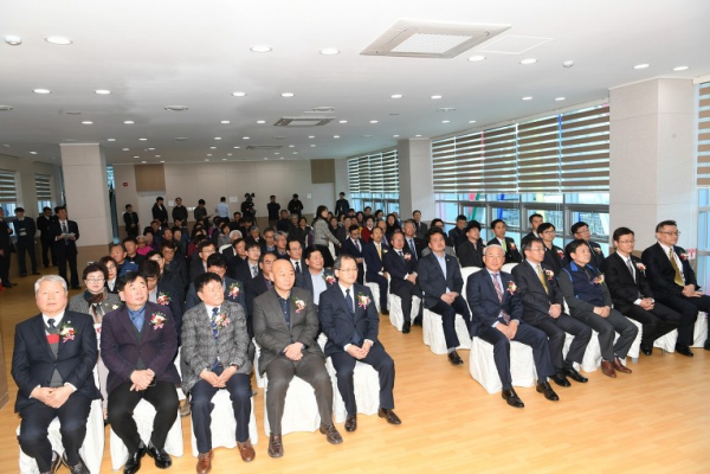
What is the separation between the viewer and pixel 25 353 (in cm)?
341

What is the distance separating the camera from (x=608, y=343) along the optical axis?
471 centimetres

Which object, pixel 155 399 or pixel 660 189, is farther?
pixel 660 189

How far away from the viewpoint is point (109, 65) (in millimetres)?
4609

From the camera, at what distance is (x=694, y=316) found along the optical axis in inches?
202

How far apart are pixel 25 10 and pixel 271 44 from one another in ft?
5.82

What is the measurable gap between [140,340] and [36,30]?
2486mm

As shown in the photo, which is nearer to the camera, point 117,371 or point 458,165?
point 117,371

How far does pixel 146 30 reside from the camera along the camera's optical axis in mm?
3668

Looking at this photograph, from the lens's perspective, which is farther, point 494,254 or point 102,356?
point 494,254

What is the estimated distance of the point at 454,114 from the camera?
29.3 ft

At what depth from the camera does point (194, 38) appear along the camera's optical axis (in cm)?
389

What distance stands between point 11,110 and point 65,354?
197 inches

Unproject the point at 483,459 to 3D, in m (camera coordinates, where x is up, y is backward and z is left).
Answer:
(-1.61, -3.42, -0.93)

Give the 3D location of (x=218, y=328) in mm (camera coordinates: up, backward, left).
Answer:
(-732, -3768, 1091)

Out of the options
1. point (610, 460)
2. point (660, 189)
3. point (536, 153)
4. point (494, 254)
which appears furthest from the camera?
point (536, 153)

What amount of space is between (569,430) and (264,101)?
5.51 meters

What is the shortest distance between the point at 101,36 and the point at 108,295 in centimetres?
225

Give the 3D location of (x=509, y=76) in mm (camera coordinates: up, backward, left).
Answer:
(1971, -5801, -1898)

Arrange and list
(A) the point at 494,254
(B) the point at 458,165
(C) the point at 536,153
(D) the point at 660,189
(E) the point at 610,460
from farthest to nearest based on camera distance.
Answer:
(B) the point at 458,165, (C) the point at 536,153, (D) the point at 660,189, (A) the point at 494,254, (E) the point at 610,460

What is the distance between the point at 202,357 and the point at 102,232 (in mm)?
8789

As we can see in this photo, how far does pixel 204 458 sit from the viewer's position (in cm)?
344

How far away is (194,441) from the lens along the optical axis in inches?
146
